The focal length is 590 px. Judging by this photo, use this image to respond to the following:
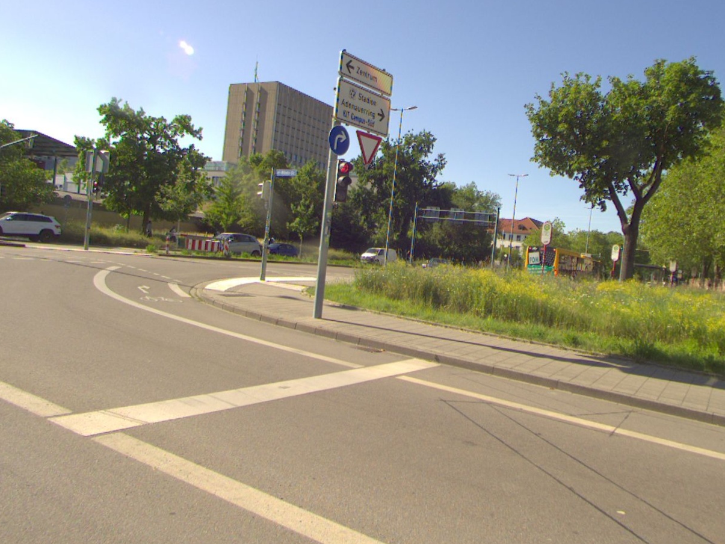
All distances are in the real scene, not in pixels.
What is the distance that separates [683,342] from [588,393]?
15.4ft

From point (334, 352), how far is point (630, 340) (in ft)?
21.8

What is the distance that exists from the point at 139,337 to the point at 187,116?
166ft

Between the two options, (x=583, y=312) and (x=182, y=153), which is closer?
(x=583, y=312)

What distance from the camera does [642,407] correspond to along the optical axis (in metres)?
7.91

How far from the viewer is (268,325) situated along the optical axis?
38.0 ft

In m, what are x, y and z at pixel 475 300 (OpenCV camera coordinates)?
(2.75, 0.67, 14.35)

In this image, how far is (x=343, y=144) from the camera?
39.9ft

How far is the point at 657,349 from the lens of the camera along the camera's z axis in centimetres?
1090

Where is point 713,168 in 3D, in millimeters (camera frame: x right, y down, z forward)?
(23099, -6571, 38036)

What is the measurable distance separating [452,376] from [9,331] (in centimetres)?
600

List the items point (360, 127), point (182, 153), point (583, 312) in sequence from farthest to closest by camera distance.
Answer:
point (182, 153), point (583, 312), point (360, 127)

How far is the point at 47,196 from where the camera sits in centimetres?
4899

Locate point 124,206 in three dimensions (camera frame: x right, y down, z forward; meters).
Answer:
(-20.23, -5.45, 51.47)

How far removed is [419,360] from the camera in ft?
31.9

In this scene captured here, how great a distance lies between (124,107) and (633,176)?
1731 inches

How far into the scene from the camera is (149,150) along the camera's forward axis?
57.1 metres

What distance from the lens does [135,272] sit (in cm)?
1785

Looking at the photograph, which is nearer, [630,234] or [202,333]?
[202,333]

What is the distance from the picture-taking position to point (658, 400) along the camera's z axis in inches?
313

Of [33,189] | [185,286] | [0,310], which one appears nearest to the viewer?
[0,310]

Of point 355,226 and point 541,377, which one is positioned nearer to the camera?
point 541,377

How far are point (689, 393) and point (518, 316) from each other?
5244mm
